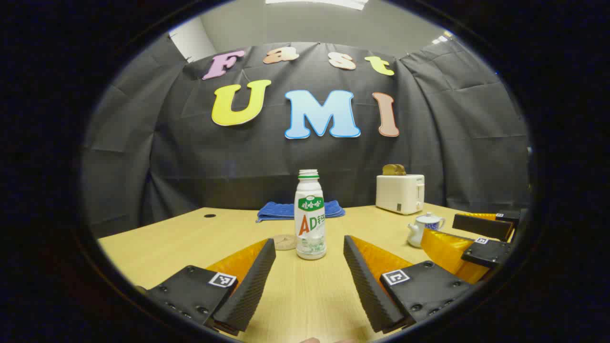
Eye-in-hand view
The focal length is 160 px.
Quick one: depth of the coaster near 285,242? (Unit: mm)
Approximately 350 millimeters.
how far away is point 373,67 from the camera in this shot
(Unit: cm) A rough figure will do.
Approximately 68 centimeters.
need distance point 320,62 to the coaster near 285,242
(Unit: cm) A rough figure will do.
Approximately 102 centimeters.
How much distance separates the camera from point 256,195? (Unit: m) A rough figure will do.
Approximately 0.66 meters.
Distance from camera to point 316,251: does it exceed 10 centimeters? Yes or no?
Yes.
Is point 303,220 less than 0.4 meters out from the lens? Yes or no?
Yes.
